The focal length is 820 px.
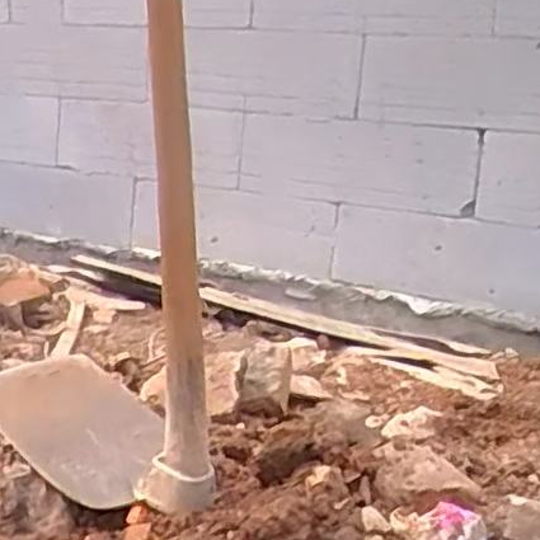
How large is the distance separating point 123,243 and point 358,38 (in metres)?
0.940

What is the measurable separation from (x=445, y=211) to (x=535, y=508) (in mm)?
1353

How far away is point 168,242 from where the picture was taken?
772 mm

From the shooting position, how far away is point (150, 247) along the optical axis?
2.460 meters

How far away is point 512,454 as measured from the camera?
115.7 centimetres

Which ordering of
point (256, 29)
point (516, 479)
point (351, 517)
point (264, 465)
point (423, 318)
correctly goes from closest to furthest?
point (351, 517) < point (264, 465) < point (516, 479) < point (423, 318) < point (256, 29)

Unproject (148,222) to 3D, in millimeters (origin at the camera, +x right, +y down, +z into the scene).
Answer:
(-373, -144, 2489)

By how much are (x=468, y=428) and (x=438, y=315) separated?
2.910ft

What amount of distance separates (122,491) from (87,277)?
114.3cm

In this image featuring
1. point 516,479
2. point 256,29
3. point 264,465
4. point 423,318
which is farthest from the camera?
point 256,29

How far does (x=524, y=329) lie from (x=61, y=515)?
150.2cm

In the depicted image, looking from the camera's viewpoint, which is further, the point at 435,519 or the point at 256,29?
the point at 256,29

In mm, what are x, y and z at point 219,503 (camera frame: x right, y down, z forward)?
(-48, 221, 775)

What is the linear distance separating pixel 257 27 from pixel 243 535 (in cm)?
192.7

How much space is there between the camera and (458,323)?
2086 millimetres

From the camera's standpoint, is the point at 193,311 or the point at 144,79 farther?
the point at 144,79

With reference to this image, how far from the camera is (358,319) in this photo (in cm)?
218.6

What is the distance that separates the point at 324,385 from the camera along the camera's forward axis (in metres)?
1.411

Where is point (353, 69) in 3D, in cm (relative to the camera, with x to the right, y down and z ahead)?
(23.1, -55.3, 224.9)

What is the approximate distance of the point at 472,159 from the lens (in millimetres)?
2127

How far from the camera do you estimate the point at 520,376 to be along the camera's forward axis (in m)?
1.500

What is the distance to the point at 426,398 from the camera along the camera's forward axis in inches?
52.71

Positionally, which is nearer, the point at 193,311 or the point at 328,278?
the point at 193,311
